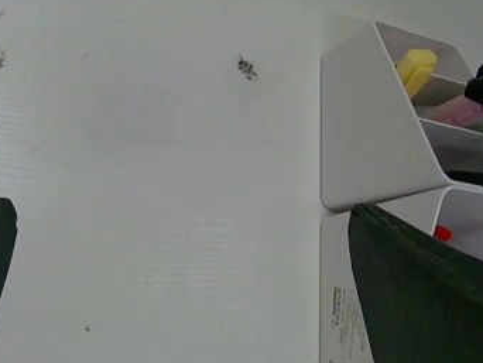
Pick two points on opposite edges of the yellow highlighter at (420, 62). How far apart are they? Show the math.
Actual size ≈ 3.0 cm
Edges: (402, 84), (431, 50)
Size in the image = sqrt((431 - 402)^2 + (84 - 50)^2) = 45 px
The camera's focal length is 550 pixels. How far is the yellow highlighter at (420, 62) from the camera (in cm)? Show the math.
Distance = focal length * actual size / size in the image = 550 * 3.0 / 45 = 36.7 cm
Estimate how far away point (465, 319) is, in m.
0.08
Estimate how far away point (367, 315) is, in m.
0.13
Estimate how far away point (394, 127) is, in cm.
38.6
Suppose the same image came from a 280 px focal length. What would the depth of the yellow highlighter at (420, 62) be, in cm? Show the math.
Distance = focal length * actual size / size in the image = 280 * 3.0 / 45 = 18.7 cm
